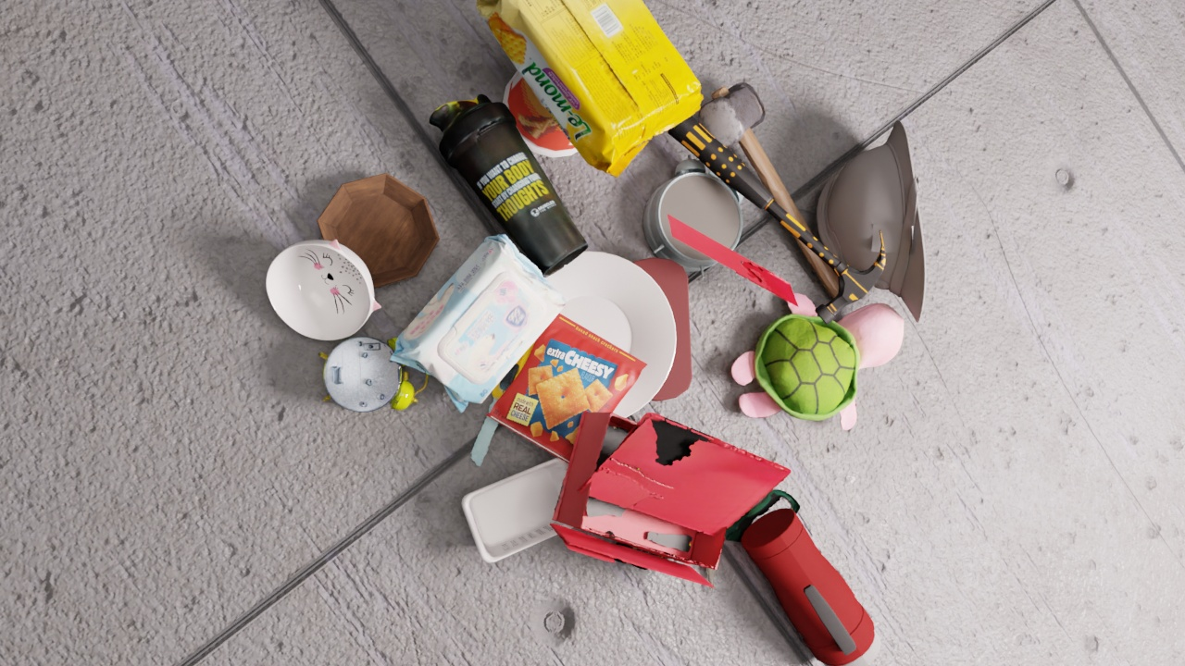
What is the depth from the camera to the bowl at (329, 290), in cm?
92.4
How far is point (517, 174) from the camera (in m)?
0.934
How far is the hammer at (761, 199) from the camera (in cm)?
103.8
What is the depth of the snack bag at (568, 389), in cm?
97.6
